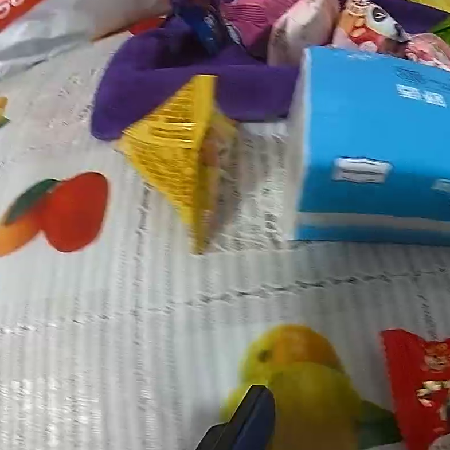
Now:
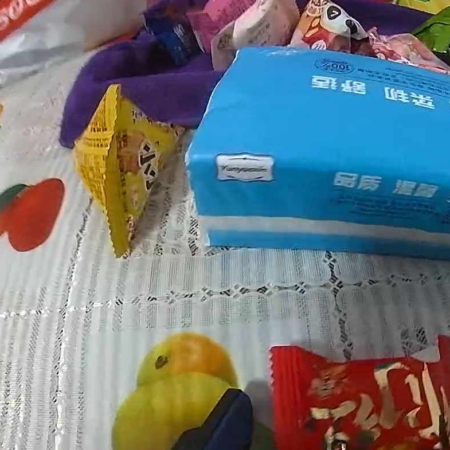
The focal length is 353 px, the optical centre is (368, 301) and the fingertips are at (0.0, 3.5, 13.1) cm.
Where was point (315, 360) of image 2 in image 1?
[419, 340]
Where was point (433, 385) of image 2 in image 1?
out of view
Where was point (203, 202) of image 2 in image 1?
[305, 200]
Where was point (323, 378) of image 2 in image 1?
[431, 355]
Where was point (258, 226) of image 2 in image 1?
[350, 222]
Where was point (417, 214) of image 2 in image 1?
out of view
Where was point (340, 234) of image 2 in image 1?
[419, 228]
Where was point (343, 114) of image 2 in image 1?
[429, 124]
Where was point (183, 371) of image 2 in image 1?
[291, 362]
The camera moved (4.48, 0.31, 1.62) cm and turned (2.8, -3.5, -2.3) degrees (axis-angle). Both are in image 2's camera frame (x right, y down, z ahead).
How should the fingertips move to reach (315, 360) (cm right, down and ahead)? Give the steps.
Match in image 1: (419, 340)
Lens distortion: small
Corrected for the turn = (419, 340) rotated by (-2.8, 3.5, 2.3) degrees = (440, 361)
Parallax in x = 440 − 315 = 125 px
Pixels from centre = 440 − 368 = 72 px
Depth = (focal length × move right − pixels from centre × move ahead) ÷ parallax = (353 × 4.48 − 72 × 1.62) ÷ 125 = (1581.44 − 116.64) ÷ 125 = 1464.8 ÷ 125 = 11.7 cm
Right of the camera = (x − centre x) × depth ÷ focal length = (315 − 368) × 11.7 ÷ 353 = -1.8 cm
Down from the camera = (y − centre y) × depth ÷ focal length = (360 − 301) × 11.7 ÷ 353 = 2.0 cm
From the fingertips = (right, down, depth) − fingertips = (-1.8, 2.0, 11.7) − (0.0, 3.5, 13.1) = (-1.8, -1.5, -1.4) cm
Is that point where the fingertips would close? maybe
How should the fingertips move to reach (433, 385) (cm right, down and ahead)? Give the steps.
Match in image 1: out of view, so can't triangulate
Depth by eye ≈ 11.3 cm
Right of the camera = (x − centre x) × depth ÷ focal length = (433 − 368) × 11.3 ÷ 353 = 2.1 cm
Down from the camera = (y − centre y) × depth ÷ focal length = (385 − 301) × 11.3 ÷ 353 = 2.7 cm
From the fingertips = (right, down, depth) − fingertips = (2.1, 2.7, 11.3) − (0.0, 3.5, 13.1) = (2.1, -0.8, -1.8) cm
Is that point where the fingertips would close? maybe
